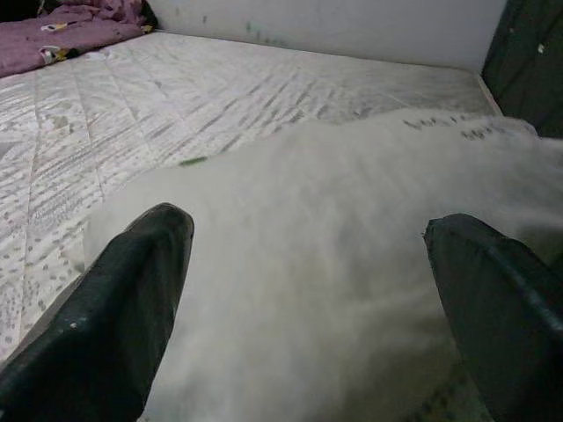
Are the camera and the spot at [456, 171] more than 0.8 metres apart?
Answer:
No.
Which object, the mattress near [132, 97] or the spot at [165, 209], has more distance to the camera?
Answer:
mattress near [132, 97]
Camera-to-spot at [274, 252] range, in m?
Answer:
0.247
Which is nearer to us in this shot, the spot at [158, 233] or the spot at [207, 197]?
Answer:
spot at [158, 233]
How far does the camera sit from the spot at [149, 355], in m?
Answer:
0.074
